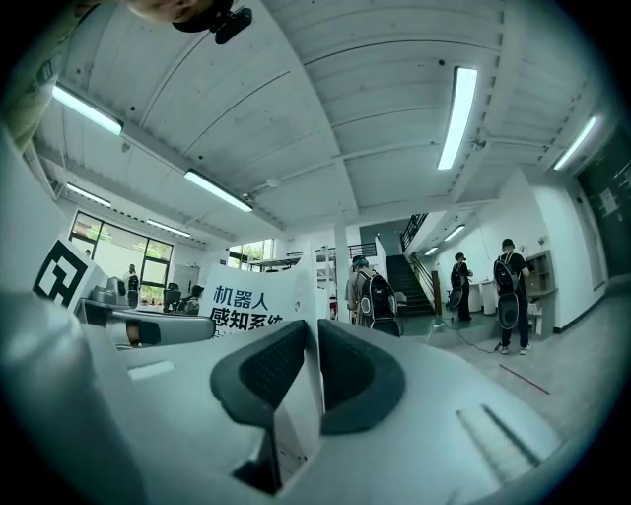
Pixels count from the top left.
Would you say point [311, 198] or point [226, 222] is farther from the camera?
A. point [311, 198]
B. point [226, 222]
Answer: B
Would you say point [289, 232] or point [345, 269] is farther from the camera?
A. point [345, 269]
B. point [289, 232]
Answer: B
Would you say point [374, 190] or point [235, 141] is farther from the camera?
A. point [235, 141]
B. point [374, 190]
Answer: B
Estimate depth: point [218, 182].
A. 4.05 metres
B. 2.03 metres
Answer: B
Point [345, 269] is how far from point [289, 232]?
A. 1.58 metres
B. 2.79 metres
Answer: A
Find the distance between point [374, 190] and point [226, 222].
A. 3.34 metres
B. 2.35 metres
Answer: A
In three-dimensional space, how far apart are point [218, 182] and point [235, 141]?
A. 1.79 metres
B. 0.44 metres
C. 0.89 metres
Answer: C
